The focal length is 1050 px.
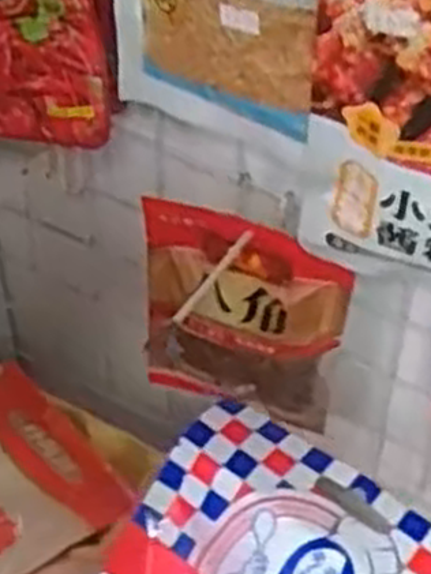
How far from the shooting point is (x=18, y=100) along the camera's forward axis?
583 millimetres

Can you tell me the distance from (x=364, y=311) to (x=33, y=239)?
10.04 inches

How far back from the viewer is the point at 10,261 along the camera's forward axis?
2.569 feet

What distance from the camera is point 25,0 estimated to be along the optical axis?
21.26 inches

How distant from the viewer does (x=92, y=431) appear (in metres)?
0.761

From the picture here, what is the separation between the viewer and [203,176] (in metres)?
0.654

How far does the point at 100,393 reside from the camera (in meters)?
0.862

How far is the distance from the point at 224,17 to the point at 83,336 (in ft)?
1.287

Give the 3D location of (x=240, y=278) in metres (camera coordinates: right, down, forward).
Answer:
(0.014, -0.005, 0.623)

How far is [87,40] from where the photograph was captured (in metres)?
0.558

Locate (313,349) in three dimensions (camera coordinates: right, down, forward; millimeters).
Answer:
(58, 37, 645)

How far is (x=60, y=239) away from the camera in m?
0.742

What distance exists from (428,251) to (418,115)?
7.4 cm

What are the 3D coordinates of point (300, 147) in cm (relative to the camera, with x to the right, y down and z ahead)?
(4.2, -6.9, 51.8)

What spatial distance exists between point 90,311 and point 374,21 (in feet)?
1.358

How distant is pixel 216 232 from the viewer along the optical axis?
23.73 inches

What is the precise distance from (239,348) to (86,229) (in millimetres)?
146

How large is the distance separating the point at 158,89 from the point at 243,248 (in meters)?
0.104
